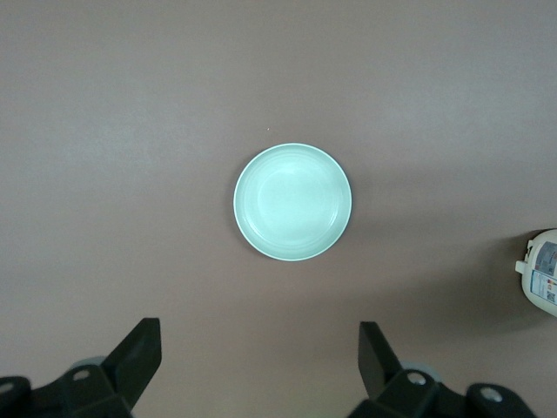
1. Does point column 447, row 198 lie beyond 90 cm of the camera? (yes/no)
No.
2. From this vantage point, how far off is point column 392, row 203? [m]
0.54 m from the camera.
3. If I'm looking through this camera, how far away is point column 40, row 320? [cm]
Close to 57 cm.
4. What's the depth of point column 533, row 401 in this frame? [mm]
Looks like 624 mm.
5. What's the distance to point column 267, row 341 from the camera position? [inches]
It's roughly 23 in from the lens.
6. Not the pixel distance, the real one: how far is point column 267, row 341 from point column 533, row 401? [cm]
I get 51 cm.
